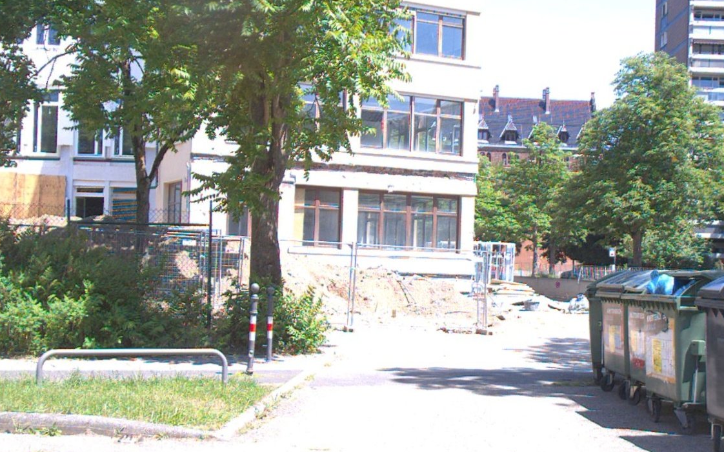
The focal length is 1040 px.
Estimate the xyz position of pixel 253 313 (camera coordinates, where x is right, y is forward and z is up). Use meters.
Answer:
(-1.65, 16.05, -1.28)

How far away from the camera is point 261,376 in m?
13.9

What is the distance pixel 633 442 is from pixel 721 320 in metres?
1.54

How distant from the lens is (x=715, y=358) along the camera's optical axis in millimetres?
8538

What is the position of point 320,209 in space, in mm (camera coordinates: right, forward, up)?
(-1790, 45005, 688)

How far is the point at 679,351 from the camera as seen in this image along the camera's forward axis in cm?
933

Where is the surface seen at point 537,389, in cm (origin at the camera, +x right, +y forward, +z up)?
(231, 1357, -205)

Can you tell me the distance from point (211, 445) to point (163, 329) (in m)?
7.47

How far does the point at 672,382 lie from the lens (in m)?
9.50

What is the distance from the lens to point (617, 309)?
41.1 feet

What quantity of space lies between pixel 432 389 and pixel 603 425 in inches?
129

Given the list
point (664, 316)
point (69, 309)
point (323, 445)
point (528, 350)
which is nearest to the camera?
point (323, 445)

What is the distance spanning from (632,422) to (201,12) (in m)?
8.66

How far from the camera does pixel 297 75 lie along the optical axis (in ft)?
47.1

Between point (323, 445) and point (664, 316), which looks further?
point (664, 316)

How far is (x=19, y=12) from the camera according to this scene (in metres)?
15.8

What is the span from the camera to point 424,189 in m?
46.7

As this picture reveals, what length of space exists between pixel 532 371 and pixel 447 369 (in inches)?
55.8

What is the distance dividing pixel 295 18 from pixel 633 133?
44.1 metres

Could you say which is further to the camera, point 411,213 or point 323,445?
point 411,213

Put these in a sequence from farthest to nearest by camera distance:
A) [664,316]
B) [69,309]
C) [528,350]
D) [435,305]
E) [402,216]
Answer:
1. [402,216]
2. [435,305]
3. [528,350]
4. [69,309]
5. [664,316]

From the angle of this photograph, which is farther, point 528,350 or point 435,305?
point 435,305

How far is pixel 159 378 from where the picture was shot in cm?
1324
